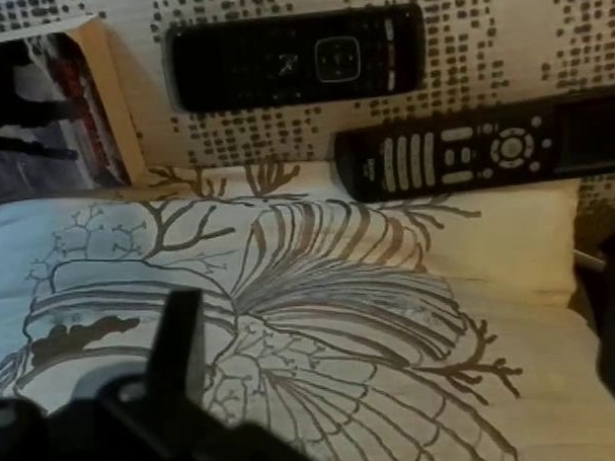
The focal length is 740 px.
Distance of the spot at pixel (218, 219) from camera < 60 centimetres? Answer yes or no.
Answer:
Yes
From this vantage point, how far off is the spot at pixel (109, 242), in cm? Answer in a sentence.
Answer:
The camera is separated from the spot at pixel (109, 242) by 45.4 centimetres.
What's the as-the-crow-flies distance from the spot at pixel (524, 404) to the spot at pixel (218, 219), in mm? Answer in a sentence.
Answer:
The Euclidean distance from the spot at pixel (524, 404) to the spot at pixel (218, 219) measures 208 millimetres.
